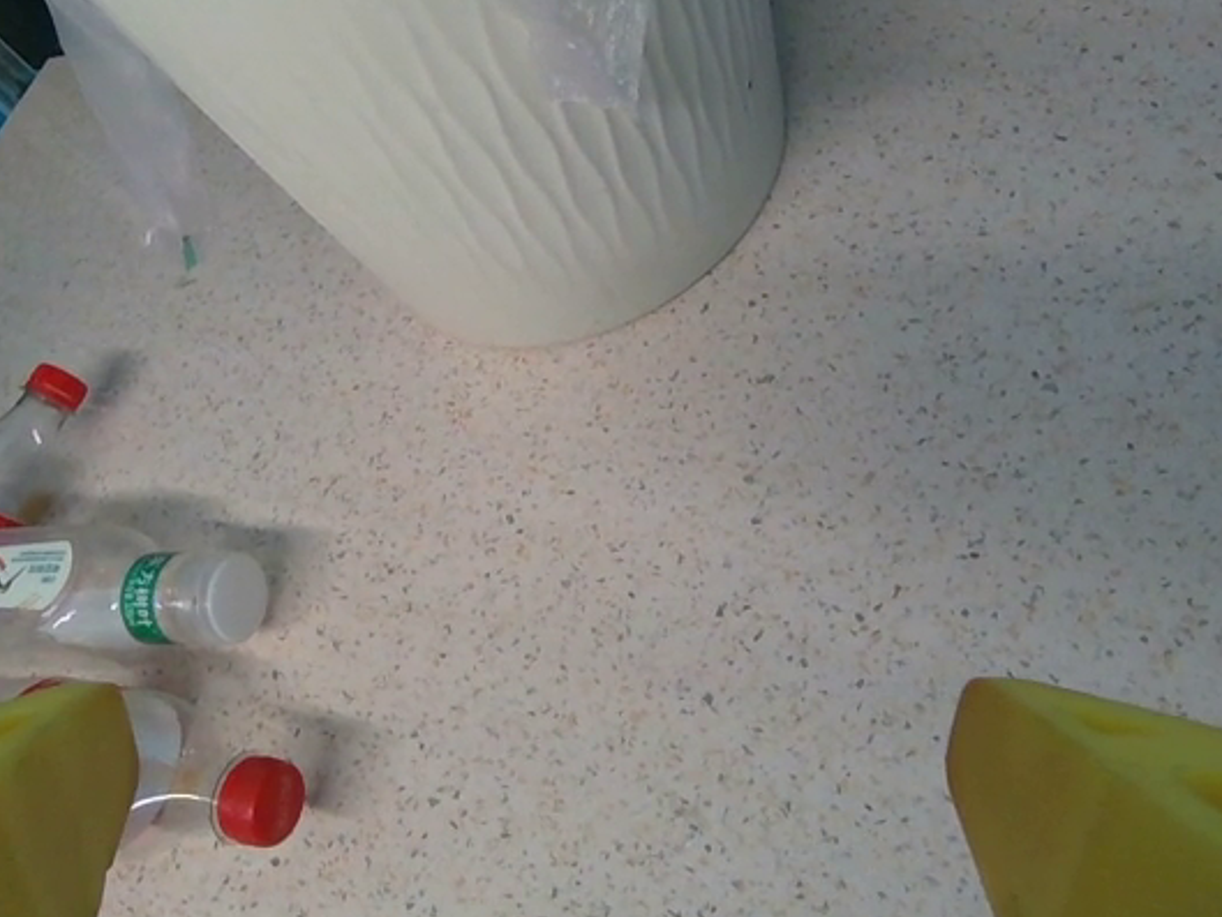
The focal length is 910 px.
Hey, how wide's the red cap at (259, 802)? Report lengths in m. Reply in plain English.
The red cap at (259, 802) has a width of 0.034 m.

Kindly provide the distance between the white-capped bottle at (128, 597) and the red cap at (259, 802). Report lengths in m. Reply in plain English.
Between the white-capped bottle at (128, 597) and the red cap at (259, 802), the distance is 0.115 m.

